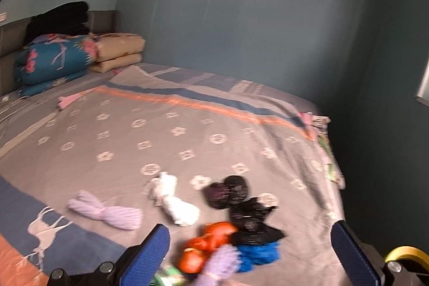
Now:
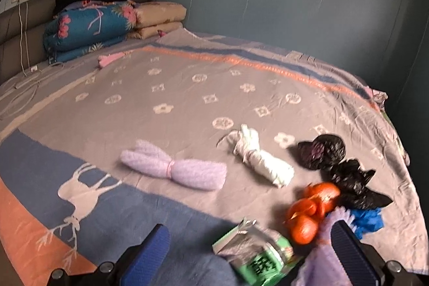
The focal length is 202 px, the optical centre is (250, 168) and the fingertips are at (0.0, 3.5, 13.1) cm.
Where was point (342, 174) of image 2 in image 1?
[244, 212]
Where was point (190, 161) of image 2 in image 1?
[115, 207]
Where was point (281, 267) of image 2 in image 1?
out of view
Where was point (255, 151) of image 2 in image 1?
[166, 196]
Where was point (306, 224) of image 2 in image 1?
[192, 258]
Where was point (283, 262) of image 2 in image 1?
[172, 285]
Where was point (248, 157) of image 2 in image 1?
[161, 201]
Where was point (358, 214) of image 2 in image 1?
[249, 248]
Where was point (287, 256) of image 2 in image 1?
[177, 281]
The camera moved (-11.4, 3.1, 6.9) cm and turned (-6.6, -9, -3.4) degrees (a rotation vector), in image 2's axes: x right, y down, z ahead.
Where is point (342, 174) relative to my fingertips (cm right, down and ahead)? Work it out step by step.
In image 1: (244, 212)
Lens distortion: too large to triangulate
Depth ~ 32.4 cm
Right of the camera ~ 15.9 cm
Down from the camera ~ 1.2 cm
Offset = (right, down, depth) - fingertips = (15.9, 1.2, 32.4) - (0.0, 3.5, 13.1) = (15.9, -2.3, 19.3) cm
Between the fingers? no
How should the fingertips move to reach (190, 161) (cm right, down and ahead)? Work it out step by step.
In image 1: (115, 207)
Lens distortion: too large to triangulate
Depth ~ 27.4 cm
Right of the camera ~ -8.3 cm
Down from the camera ~ -1.0 cm
Offset = (right, down, depth) - fingertips = (-8.3, -1.0, 27.4) - (0.0, 3.5, 13.1) = (-8.3, -4.5, 14.3) cm
Between the fingers? no
